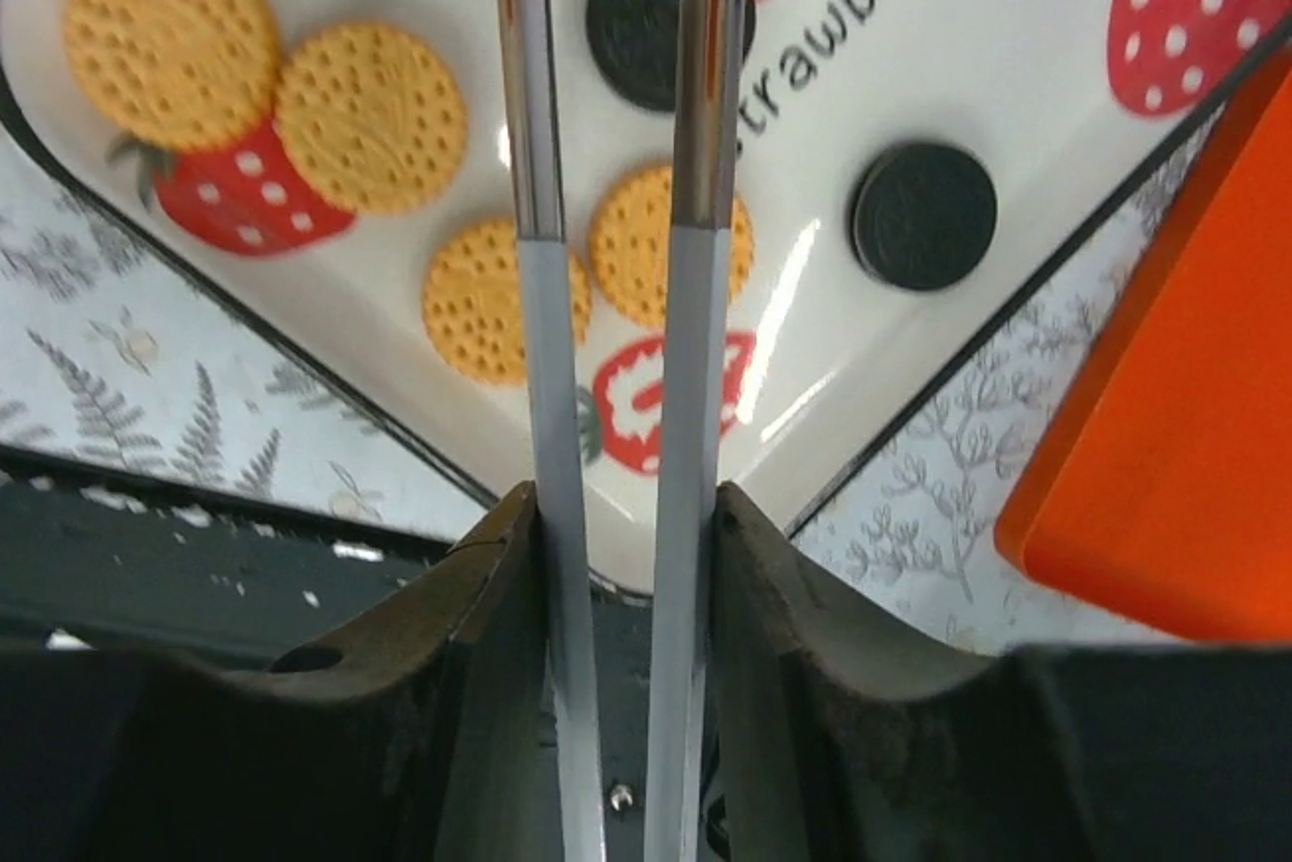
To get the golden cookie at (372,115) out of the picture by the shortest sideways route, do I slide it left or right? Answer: Left.
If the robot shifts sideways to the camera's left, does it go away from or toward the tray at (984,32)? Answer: Away from.
